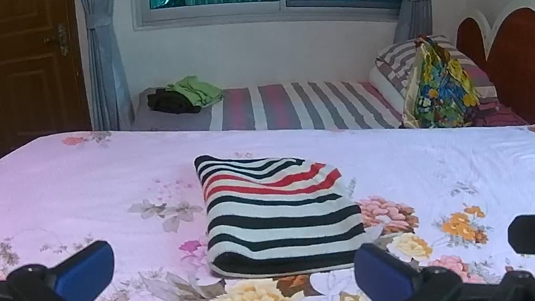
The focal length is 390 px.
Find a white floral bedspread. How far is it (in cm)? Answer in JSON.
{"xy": [450, 191], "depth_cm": 62.4}
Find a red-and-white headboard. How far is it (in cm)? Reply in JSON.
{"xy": [525, 51], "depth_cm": 147.2}
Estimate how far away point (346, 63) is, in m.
2.254
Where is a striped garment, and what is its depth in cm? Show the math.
Pixel: (281, 217)
Opposite edges: (208, 219), (354, 202)
Size in the image = sqrt((354 - 208)**2 + (219 - 202)**2) = 147 px
Actual size ~ 20.8 cm
Distance = focal length * actual size / size in the image = 390 * 20.8 / 147 = 55.2 cm
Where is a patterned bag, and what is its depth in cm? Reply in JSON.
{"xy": [442, 98], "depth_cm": 159.4}
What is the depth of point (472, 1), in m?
1.975
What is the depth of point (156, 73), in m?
2.257
